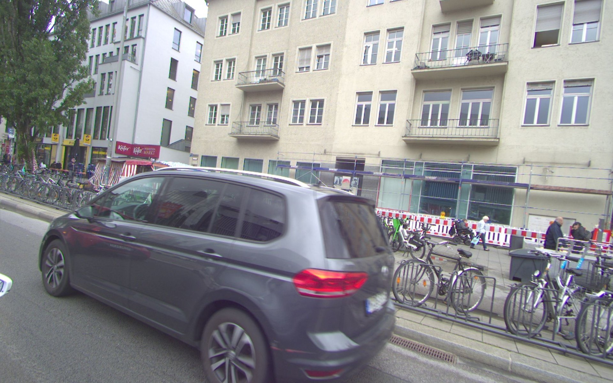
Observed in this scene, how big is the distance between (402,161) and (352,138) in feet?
12.6

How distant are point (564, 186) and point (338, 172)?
12.1 meters

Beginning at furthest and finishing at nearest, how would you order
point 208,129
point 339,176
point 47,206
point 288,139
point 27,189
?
point 208,129
point 288,139
point 339,176
point 27,189
point 47,206

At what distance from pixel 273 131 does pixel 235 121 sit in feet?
13.6

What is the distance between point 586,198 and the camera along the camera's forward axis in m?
15.1

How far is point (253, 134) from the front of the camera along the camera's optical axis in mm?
26316

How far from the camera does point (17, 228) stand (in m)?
6.95

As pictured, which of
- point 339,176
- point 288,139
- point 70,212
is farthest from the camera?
point 288,139

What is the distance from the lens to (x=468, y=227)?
1537 cm

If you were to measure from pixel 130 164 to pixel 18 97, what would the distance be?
39.1ft

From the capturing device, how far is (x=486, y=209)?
55.8ft

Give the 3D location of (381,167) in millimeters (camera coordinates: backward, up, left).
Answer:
(-20143, 2012, -4674)

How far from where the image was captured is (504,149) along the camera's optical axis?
666 inches

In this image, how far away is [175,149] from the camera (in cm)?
3334

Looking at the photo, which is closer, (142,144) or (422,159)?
(422,159)

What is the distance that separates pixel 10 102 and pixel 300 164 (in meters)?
20.6

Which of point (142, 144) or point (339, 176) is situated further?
point (142, 144)

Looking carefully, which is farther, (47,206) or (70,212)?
(47,206)

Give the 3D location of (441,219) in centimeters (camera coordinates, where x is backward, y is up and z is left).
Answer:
(-1707, -102, -721)

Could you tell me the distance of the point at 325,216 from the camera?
2127mm

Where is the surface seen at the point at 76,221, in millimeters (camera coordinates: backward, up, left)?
(-8073, -536, 5942)

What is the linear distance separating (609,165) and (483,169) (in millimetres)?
5141

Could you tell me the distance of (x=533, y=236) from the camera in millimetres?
15080
